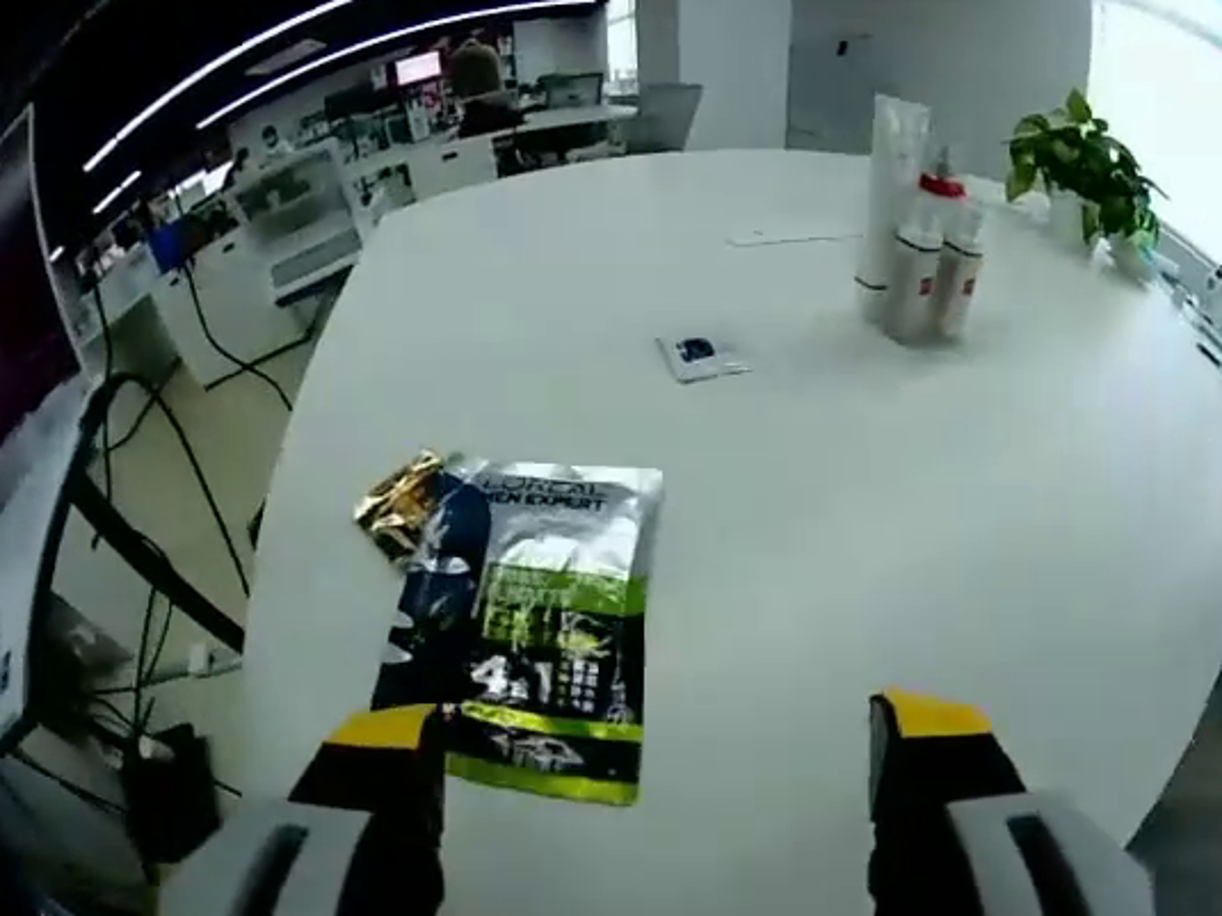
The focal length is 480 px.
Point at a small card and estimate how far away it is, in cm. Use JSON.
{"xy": [693, 357], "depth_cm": 31.3}
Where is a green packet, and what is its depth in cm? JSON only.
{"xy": [519, 611], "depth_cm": 19.5}
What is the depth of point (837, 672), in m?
0.173
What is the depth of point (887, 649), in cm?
17.7
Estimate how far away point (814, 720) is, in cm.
16.1
